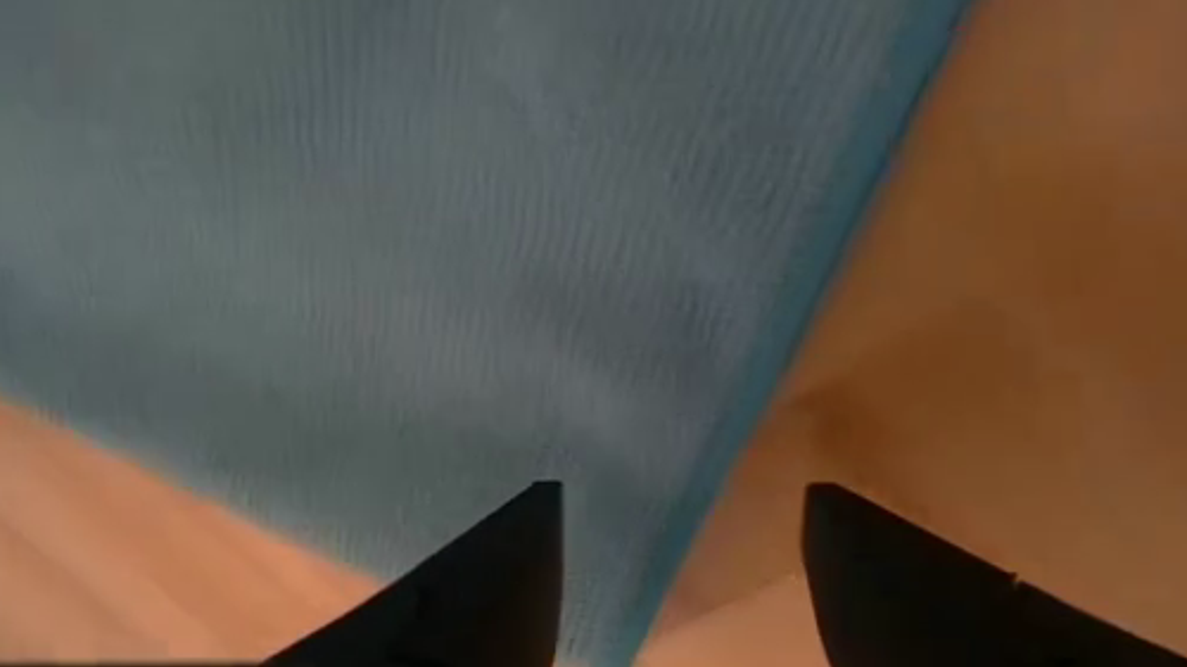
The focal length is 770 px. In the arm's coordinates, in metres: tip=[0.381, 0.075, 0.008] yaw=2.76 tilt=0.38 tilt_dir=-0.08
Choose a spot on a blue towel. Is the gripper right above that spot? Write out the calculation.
Blue towel: pixel (378, 224)
Spot straight below the gripper: (726, 473)
Error right in the picture: about -0.054 m
Error up in the picture: about 0.036 m
Picture right, in the arm's axes = (cos(yaw), sin(yaw)) = (cos(2.76), sin(2.76)) = (-0.928, 0.372)
Picture up, in the arm's axes = (-sin(yaw), cos(yaw)) = (-0.372, -0.928)
Move = error right * picture right + error up * picture up = -0.054 * (-0.928, 0.372) + 0.036 * (-0.372, -0.928) = (0.037, -0.053) m
Goal = tip + move = (0.381, 0.075) + (0.037, -0.053) = (0.418, 0.022) m
Length of the move = sqrt(0.037^2 + (-0.053)^2) = 0.065 m
Lined up (within 0.02 m)? 0.065 >= 0.02, so no
